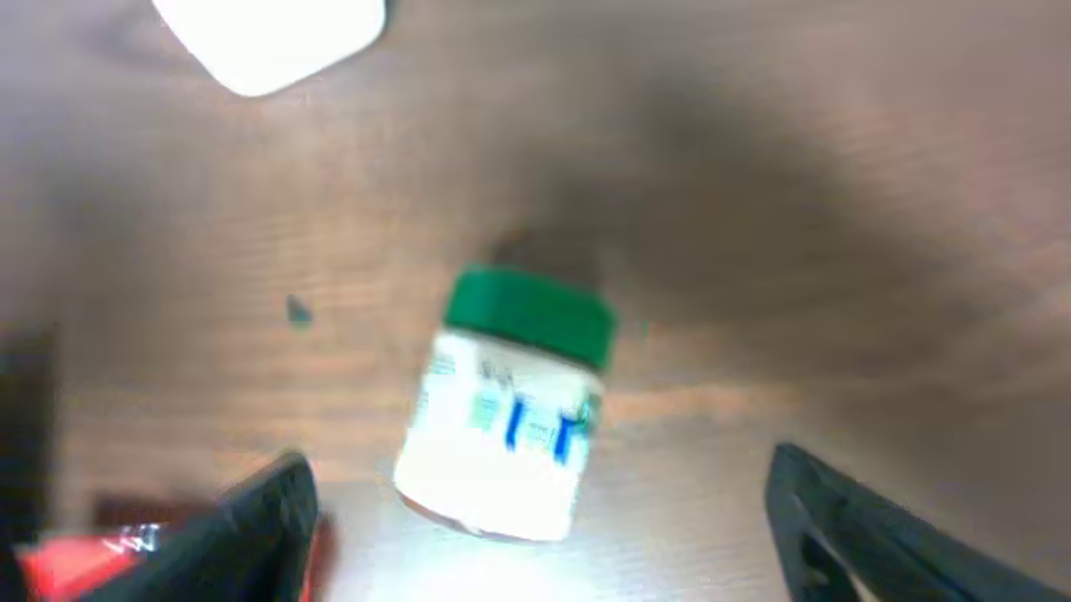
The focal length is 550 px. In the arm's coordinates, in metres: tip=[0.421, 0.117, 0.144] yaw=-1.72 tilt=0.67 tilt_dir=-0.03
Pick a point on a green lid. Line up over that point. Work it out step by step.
Green lid: at (511, 303)
Spot straight below the gripper: (555, 464)
Error right in the picture ≈ -0.015 m
Error up in the picture ≈ 0.054 m
Picture right, in the arm's axes = (cos(yaw), sin(yaw)) = (cos(-1.72), sin(-1.72)) = (-0.149, -0.989)
Picture up, in the arm's axes = (-sin(yaw), cos(yaw)) = (0.989, -0.149)
Move = error right * picture right + error up * picture up = -0.015 * (-0.149, -0.989) + 0.054 * (0.989, -0.149) = (0.056, 0.007) m
Goal = tip + move = (0.421, 0.117) + (0.056, 0.007) = (0.477, 0.124) m
Distance to move = sqrt(0.056^2 + 0.007^2) = 0.056 m
Lined up before the move (within 0.02 m)? 0.056 >= 0.02, so no
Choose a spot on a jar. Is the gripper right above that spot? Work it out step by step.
Jar: at (492, 459)
Spot straight below the gripper: (555, 464)
Error right in the picture ≈ -0.021 m
Error up in the picture ≈ 0.002 m
Picture right, in the arm's axes = (cos(yaw), sin(yaw)) = (cos(-1.72), sin(-1.72)) = (-0.149, -0.989)
Picture up, in the arm's axes = (-sin(yaw), cos(yaw)) = (0.989, -0.149)
Move = error right * picture right + error up * picture up = -0.021 * (-0.149, -0.989) + 0.002 * (0.989, -0.149) = (0.005, 0.020) m
Goal = tip + move = (0.421, 0.117) + (0.005, 0.020) = (0.426, 0.137) m
Distance to move = sqrt(0.005^2 + 0.020^2) = 0.021 m
Lined up (within 0.02 m)? 0.021 >= 0.02, so no
